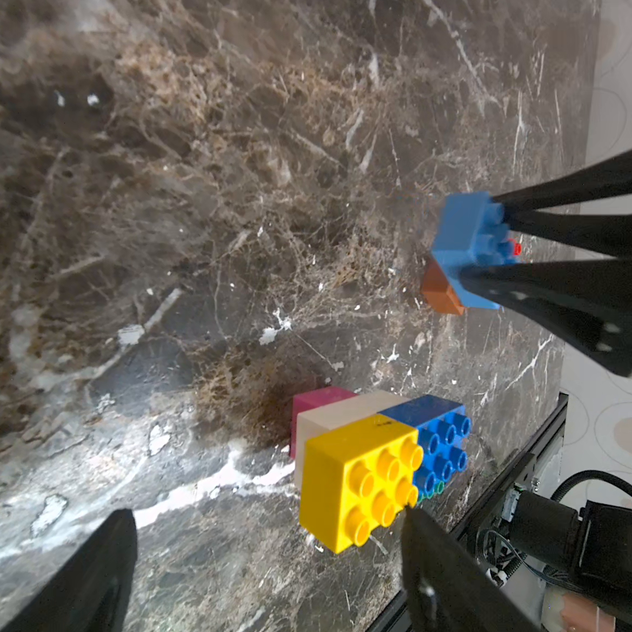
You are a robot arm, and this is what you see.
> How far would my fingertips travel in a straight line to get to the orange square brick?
About 0.204 m
